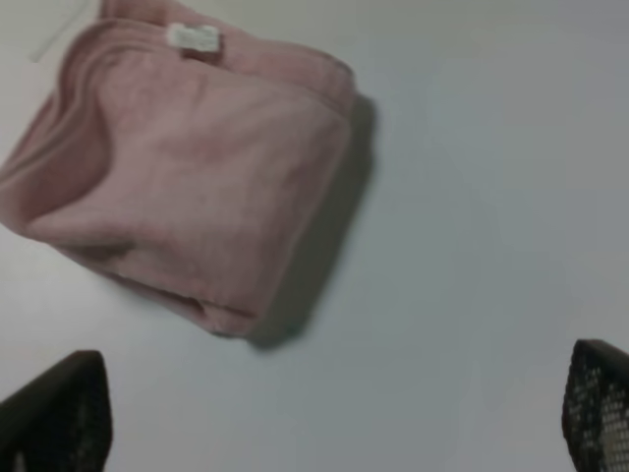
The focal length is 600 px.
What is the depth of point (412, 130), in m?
0.406
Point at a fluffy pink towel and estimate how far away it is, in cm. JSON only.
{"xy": [173, 167], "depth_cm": 34.9}
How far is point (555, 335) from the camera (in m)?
0.358
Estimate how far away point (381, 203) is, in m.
0.392
